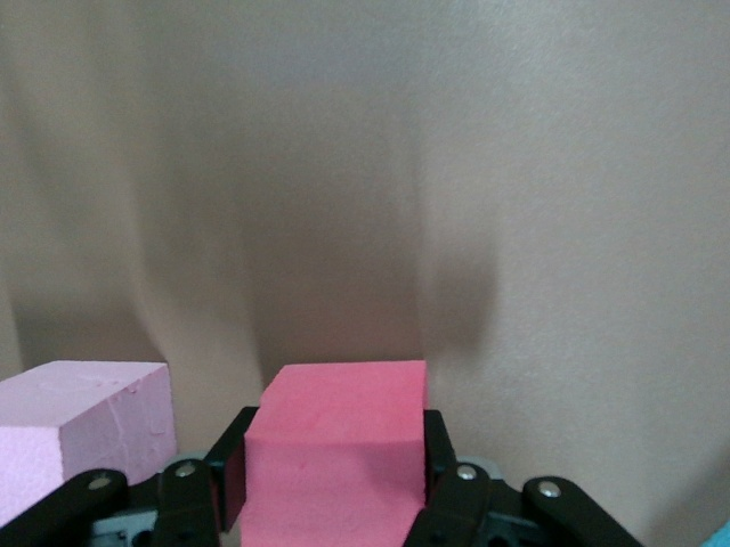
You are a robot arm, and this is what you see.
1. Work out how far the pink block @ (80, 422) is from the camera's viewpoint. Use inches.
5.8 inches.
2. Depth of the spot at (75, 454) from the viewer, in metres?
0.146 metres.
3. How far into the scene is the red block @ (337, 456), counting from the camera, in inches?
4.8 inches.
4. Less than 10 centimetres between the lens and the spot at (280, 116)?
No.
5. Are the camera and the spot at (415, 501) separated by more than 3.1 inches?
Yes.
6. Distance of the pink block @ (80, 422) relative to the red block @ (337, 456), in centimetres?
9.2 centimetres.
